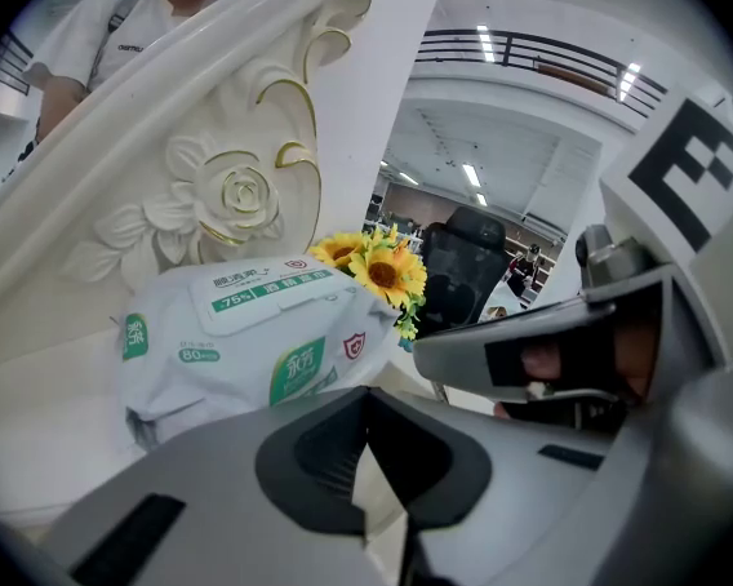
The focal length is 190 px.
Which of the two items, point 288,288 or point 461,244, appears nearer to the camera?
point 288,288

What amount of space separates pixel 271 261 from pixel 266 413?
107 millimetres

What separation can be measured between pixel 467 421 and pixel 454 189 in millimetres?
5622

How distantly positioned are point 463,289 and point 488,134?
2829 millimetres

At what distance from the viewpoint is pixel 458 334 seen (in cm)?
9.0

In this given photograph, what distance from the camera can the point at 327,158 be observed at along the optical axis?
207 mm

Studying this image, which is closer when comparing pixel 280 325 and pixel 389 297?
pixel 280 325

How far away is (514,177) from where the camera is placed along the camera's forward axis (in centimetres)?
302.5

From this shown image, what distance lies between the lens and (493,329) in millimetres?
74

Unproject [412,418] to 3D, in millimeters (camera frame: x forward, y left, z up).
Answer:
(71, -19, -52)

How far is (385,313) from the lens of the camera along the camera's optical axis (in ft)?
0.53

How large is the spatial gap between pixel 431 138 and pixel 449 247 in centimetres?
329.5

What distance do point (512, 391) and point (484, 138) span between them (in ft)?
12.34

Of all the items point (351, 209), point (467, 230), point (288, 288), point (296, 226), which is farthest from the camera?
point (467, 230)

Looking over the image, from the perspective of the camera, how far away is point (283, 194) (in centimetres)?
15.4

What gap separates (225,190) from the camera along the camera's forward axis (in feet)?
0.34

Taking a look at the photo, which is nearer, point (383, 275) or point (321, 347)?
point (321, 347)

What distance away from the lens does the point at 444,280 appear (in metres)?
1.11

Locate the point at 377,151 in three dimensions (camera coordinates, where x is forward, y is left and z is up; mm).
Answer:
(273, -18, 227)

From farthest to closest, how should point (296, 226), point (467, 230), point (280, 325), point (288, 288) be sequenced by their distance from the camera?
1. point (467, 230)
2. point (296, 226)
3. point (288, 288)
4. point (280, 325)

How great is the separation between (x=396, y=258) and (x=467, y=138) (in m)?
3.79

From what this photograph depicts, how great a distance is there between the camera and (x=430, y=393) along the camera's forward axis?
0.555 ft

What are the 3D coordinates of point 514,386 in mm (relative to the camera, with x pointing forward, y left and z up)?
(62, -58, -37)
